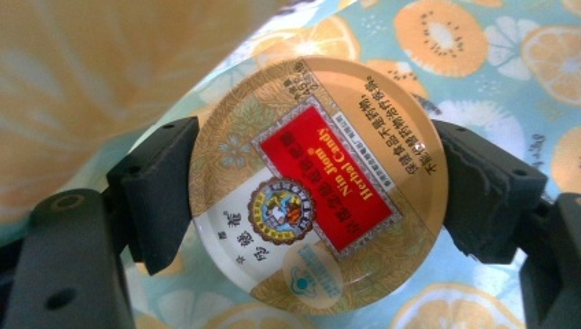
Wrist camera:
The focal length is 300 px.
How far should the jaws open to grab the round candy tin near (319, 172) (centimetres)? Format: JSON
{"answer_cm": 6.3}
